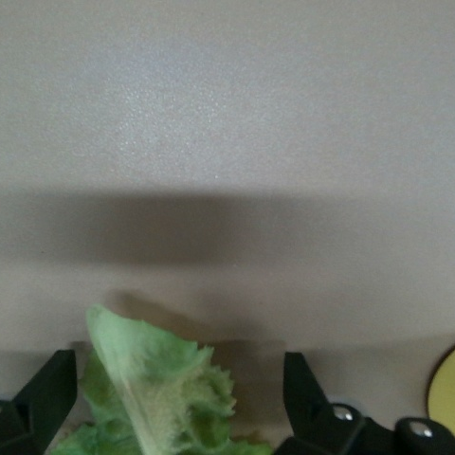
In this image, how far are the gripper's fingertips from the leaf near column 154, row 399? 3.4 cm
